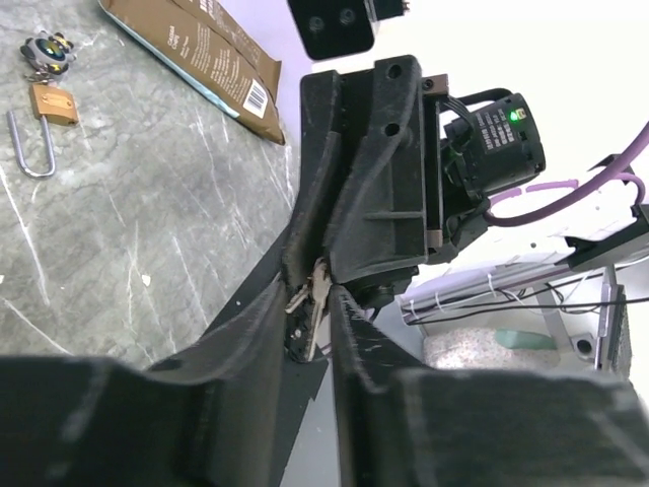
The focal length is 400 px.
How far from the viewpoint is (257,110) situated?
0.56m

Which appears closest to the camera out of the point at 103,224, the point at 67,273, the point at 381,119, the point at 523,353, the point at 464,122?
the point at 381,119

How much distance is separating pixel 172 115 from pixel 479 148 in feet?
1.12

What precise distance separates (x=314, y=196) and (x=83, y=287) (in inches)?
8.78

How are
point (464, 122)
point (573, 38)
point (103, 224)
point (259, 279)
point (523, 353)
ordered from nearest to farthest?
point (464, 122) < point (103, 224) < point (259, 279) < point (573, 38) < point (523, 353)

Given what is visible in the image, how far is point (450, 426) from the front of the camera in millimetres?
38

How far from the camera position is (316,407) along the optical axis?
0.47 m

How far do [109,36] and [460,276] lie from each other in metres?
0.68

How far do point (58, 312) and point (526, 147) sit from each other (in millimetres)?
332

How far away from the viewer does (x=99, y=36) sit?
394mm

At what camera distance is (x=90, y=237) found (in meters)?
0.31

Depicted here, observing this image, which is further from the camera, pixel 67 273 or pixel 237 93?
pixel 237 93

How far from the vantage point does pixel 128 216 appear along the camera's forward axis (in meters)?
0.35

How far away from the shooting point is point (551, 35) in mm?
577

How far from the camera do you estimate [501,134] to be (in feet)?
0.83

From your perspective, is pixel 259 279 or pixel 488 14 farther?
pixel 488 14

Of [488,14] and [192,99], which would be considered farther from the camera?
[488,14]

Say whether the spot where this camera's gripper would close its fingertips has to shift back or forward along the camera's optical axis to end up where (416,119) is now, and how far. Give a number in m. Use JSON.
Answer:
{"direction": "forward", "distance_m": 0.044}

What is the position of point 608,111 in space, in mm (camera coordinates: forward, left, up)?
(607, -442, 209)

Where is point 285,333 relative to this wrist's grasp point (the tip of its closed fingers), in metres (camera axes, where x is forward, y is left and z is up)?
(0.312, 0.038, -0.084)

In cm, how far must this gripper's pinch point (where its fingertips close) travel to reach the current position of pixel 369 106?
10.8

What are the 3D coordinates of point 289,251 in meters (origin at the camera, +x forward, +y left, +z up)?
(0.145, 0.012, -0.002)

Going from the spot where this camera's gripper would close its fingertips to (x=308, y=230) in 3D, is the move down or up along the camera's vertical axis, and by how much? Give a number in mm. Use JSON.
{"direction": "up", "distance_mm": 24}

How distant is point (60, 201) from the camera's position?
302 millimetres

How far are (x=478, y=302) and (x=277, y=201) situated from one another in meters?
0.45

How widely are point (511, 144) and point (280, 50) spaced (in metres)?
0.54

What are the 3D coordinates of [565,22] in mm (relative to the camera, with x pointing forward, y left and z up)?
(571, -353, 325)
